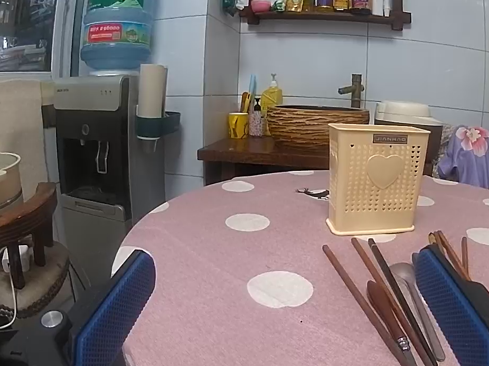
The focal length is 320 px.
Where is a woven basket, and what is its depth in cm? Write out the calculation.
Pixel: (297, 126)
Edges: (316, 149), (318, 106)
Span in pixels = sqrt((318 - 316)**2 + (149 - 106)**2) = 43 px
Physical span ~ 14.3 cm
Distance from the camera = focal length * physical span / span in pixels = 320 * 14.3 / 43 = 106.4 cm
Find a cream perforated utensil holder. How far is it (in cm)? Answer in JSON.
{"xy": [376, 162], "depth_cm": 43.1}
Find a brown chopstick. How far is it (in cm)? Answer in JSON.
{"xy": [341, 271], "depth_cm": 34.6}
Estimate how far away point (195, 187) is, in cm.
117.9
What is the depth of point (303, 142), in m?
1.078
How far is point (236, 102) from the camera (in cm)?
146.3
